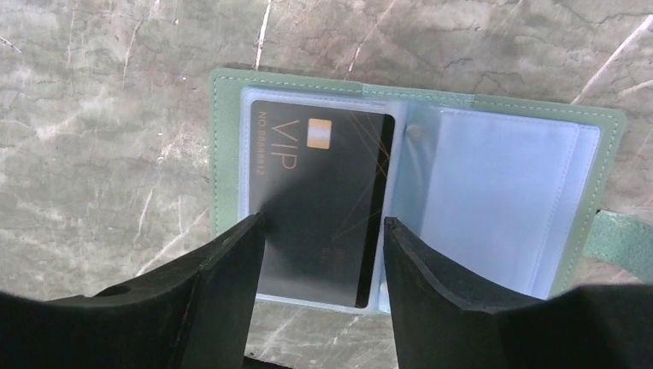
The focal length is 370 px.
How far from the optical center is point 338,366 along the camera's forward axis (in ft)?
0.63

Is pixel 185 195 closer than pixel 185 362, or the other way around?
pixel 185 362

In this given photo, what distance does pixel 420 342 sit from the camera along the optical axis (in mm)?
79

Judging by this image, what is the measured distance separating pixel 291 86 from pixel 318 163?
0.03 meters

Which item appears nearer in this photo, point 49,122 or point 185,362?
point 185,362

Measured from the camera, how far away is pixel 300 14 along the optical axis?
13.7cm

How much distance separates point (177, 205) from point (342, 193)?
7.5 centimetres

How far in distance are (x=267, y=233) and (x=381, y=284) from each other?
57 millimetres

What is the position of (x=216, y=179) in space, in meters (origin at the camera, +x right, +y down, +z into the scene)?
(-0.048, -0.002, 0.162)

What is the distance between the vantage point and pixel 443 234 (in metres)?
0.16

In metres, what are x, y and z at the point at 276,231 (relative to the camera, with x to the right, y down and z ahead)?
(-0.022, 0.020, 0.161)

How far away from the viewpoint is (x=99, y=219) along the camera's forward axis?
173 millimetres

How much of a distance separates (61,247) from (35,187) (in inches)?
1.22

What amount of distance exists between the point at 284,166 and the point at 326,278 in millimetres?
55

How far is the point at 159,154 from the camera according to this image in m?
0.16

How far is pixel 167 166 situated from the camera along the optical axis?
0.530 feet

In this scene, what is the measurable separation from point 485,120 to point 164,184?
0.14 m

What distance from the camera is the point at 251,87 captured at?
0.15 metres

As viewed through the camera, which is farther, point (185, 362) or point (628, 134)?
point (628, 134)

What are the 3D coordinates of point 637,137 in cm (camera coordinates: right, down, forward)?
(12.3, -1.9, 14.2)

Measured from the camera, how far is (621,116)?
0.14 metres

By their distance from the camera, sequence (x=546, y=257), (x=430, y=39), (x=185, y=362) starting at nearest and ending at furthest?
1. (x=185, y=362)
2. (x=430, y=39)
3. (x=546, y=257)

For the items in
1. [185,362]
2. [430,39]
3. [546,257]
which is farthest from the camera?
[546,257]
